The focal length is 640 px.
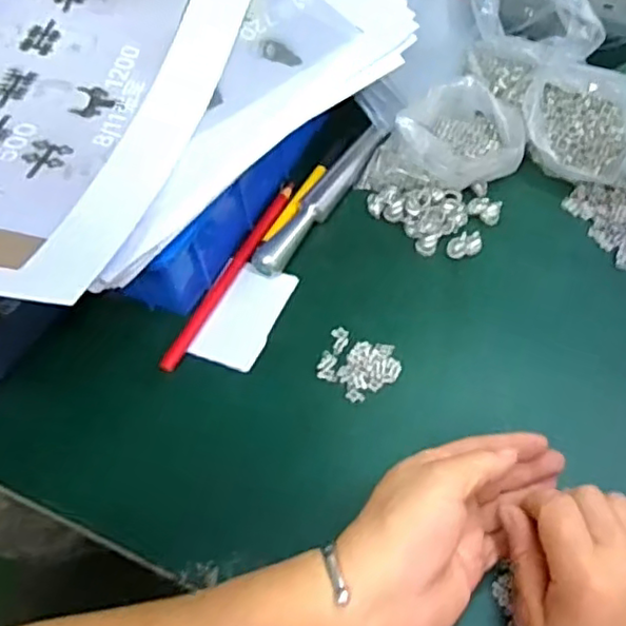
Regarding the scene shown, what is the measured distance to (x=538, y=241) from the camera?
1.537 feet

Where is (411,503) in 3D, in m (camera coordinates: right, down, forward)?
(0.049, 0.085, 0.303)

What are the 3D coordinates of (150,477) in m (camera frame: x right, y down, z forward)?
(-0.088, 0.092, 0.419)

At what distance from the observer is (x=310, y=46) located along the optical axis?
0.445m

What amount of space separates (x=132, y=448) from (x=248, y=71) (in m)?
0.251

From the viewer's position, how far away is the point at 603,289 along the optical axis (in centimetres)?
44.4

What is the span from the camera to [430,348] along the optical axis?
43.4 centimetres

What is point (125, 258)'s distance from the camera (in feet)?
1.212

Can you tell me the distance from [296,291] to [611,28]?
395 millimetres

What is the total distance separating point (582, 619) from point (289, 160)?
0.376 metres

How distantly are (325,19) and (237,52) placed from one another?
0.222 feet

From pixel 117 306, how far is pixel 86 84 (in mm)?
144

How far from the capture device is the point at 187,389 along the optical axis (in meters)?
0.440

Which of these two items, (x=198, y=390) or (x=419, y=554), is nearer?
(x=419, y=554)

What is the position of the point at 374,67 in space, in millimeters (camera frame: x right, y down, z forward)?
(46, -176, 441)

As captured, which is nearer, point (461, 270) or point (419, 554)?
point (419, 554)

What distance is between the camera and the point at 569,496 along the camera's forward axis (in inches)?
12.77

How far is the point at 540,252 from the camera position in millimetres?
463

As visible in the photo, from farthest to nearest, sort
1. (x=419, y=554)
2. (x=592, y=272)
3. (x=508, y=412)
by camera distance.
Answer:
(x=592, y=272) > (x=508, y=412) > (x=419, y=554)

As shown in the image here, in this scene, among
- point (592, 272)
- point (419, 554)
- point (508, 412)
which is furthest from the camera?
point (592, 272)

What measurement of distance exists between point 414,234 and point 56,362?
249 mm

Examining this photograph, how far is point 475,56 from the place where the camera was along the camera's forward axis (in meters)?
0.536
